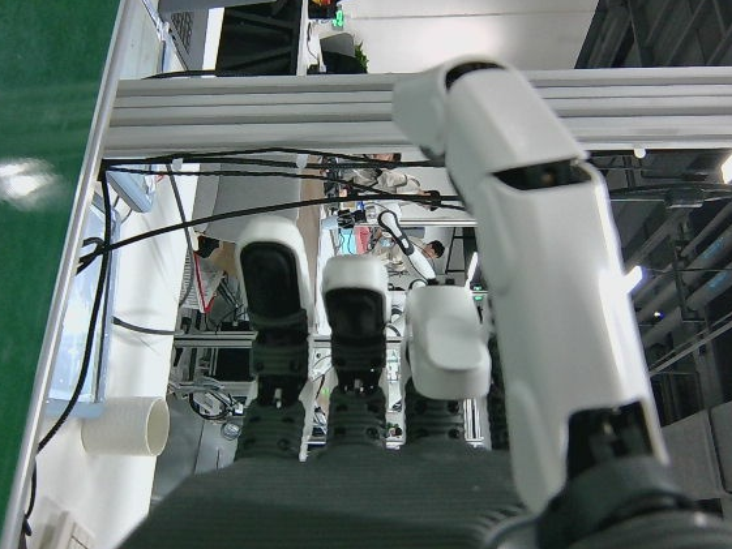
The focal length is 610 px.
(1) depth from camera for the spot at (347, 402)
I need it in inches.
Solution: 8.1 in
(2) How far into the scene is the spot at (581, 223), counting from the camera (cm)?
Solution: 9.8 cm
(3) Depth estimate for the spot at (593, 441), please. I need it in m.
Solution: 0.091 m
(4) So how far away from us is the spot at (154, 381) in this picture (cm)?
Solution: 108.4 cm
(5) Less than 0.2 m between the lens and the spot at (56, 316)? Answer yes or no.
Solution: no
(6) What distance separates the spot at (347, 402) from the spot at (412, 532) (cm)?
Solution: 10.1 cm
